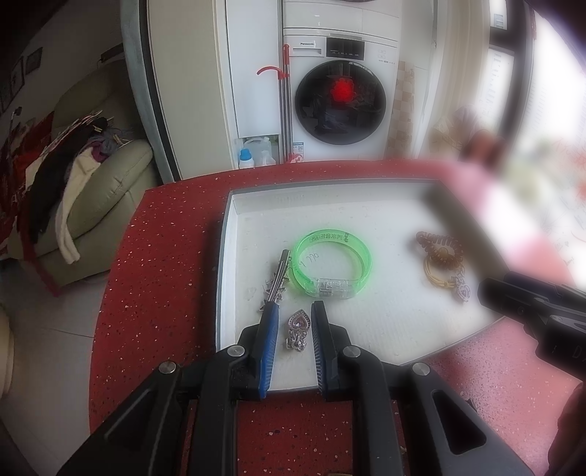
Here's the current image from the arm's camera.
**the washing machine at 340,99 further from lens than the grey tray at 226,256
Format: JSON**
{"value": true}

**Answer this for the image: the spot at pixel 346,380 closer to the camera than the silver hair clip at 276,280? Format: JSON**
{"value": true}

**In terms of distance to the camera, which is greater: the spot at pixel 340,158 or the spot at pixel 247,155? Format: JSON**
{"value": "spot at pixel 340,158"}

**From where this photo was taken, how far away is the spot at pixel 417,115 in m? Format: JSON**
{"value_m": 1.119}

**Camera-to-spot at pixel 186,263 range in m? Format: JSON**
{"value_m": 0.228}

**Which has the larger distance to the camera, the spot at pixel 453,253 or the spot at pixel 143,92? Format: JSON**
{"value": "spot at pixel 143,92"}

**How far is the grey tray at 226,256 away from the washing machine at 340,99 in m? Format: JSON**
{"value_m": 1.123}

